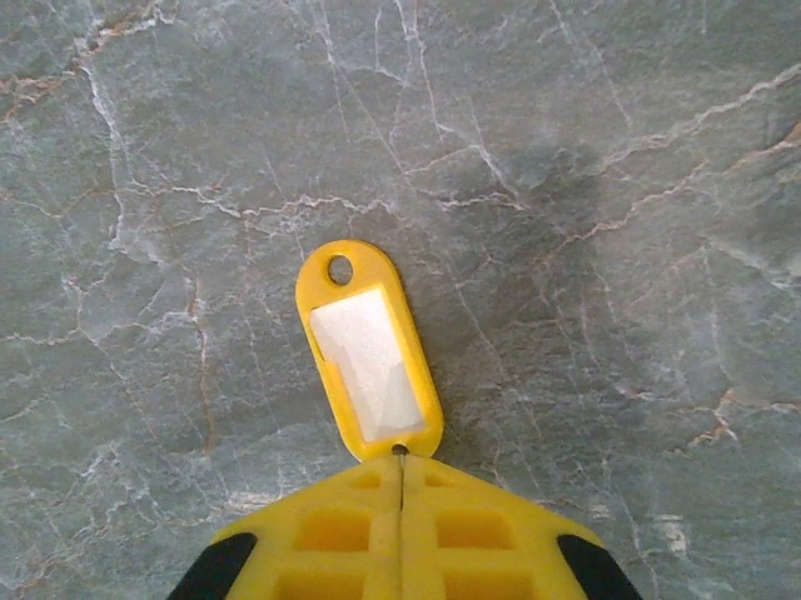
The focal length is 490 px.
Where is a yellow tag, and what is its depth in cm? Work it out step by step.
Position in the image: (357, 321)
Endpoints: (331, 242), (398, 443)
Size in the image = sqrt((398 - 331)**2 + (443 - 242)**2) = 212 px
Physical size ~ 4.3 cm
Distance = focal length * physical size / size in the image = 490 * 4.3 / 212 = 9.9 cm
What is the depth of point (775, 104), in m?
0.08
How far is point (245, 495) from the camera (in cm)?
11.5
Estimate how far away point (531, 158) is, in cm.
8.9
